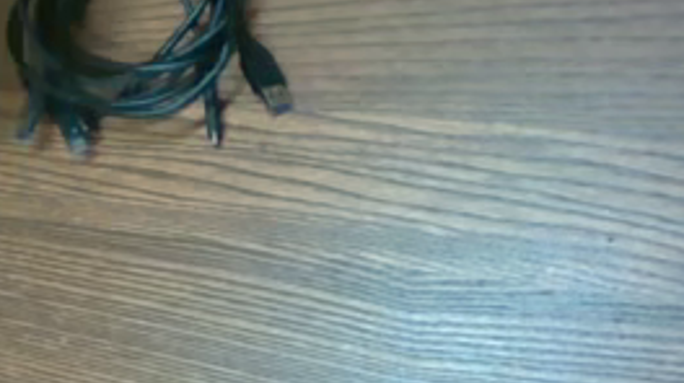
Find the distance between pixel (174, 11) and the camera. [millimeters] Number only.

456

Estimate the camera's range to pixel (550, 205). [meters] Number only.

0.391

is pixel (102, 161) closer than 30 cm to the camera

no

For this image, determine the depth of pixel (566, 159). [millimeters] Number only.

396

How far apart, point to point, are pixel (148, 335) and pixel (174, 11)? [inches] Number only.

7.0

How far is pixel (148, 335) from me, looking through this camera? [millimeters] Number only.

405

